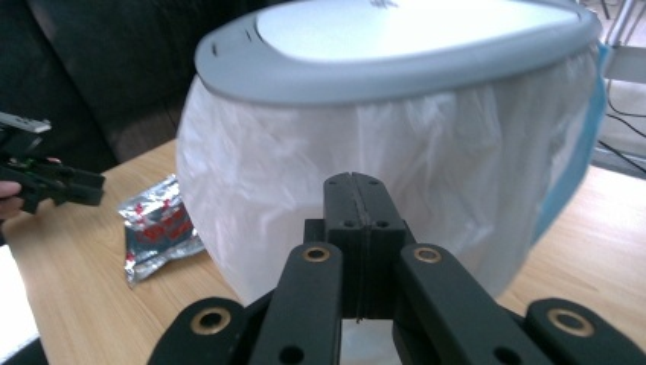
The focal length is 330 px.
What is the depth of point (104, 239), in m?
0.43
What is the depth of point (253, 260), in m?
0.17
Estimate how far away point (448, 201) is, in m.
0.16
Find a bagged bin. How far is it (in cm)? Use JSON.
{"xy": [459, 117], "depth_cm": 13.3}
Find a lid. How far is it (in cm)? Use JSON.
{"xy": [340, 60], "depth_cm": 13.5}
